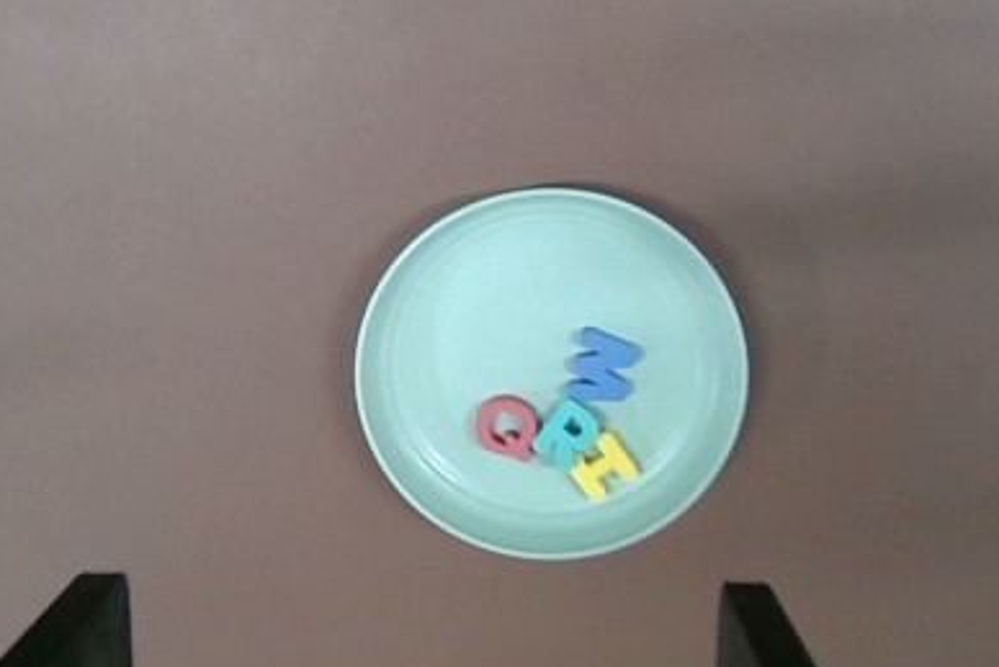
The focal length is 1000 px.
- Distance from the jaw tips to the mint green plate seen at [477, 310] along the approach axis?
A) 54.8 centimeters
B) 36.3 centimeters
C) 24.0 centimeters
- B
